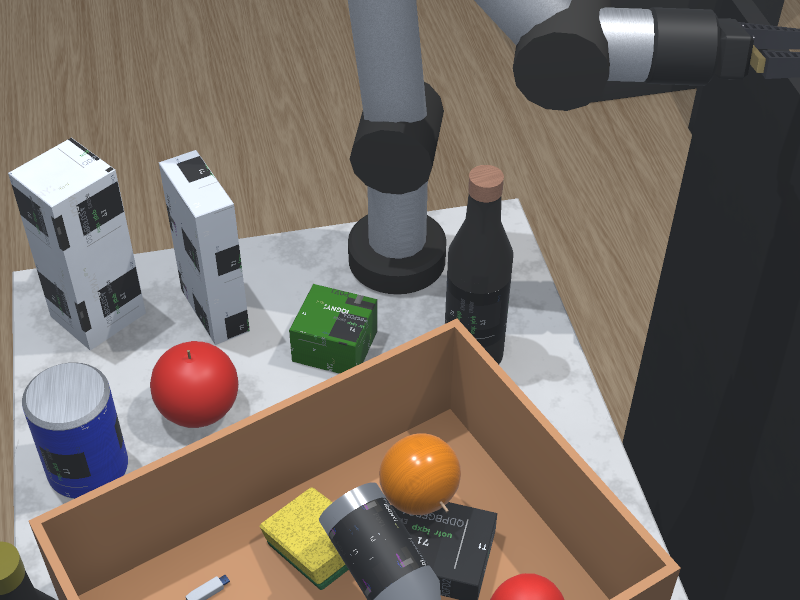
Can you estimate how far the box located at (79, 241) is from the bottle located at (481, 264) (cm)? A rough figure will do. About 37 cm.
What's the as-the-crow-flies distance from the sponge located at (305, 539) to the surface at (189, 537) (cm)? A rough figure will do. About 12 cm.
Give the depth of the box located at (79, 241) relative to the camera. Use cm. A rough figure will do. About 114 cm.
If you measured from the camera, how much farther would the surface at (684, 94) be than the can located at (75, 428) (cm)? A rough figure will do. About 194 cm.
